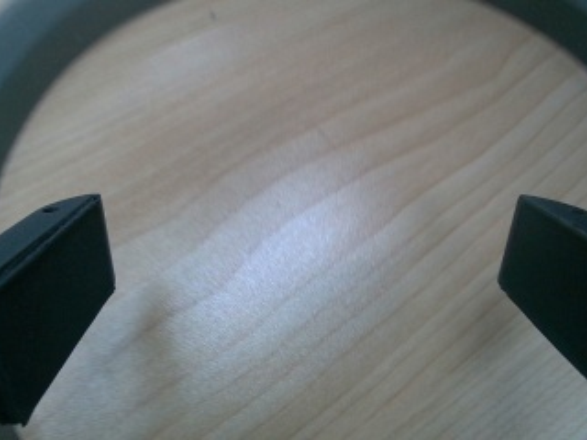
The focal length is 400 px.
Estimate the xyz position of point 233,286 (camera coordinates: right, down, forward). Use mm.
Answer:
(-17, 20, 116)

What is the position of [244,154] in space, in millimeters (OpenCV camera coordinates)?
(-17, -22, 135)

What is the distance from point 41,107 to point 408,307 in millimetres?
141

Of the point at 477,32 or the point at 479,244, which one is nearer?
the point at 479,244

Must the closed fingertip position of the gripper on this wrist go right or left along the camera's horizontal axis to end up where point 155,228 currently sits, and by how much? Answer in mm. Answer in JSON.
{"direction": "left", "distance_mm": 50}

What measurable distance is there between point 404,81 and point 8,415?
0.496 ft

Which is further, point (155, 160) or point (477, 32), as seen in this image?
point (477, 32)

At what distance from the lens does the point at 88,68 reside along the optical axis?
0.483ft

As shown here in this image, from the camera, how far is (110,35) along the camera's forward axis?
0.155m

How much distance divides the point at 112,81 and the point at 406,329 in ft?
0.435

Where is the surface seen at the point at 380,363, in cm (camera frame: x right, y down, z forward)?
(2.4, 4.0, 11.0)

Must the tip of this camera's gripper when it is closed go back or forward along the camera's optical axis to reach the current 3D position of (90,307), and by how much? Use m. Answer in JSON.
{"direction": "back", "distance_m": 0.035}

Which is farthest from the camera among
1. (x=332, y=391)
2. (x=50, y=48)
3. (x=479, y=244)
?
(x=50, y=48)

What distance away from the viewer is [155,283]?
0.115 m

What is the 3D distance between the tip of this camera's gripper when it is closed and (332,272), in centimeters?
1.6

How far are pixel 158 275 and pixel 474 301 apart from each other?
9.3cm

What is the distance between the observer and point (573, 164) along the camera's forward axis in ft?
0.463

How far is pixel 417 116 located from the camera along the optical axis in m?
0.146

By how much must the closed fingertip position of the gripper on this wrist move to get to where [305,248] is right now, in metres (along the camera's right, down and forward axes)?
(-0.004, 0.007, 0.010)

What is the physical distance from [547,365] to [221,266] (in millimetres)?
97

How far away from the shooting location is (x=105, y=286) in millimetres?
82

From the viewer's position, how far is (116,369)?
4.13 inches

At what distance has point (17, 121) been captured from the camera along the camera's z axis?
13.5cm

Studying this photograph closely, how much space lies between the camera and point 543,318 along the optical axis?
0.261ft

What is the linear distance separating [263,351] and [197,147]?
0.231ft

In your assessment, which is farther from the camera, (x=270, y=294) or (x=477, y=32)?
(x=477, y=32)

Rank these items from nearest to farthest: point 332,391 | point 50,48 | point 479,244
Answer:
point 332,391 < point 479,244 < point 50,48
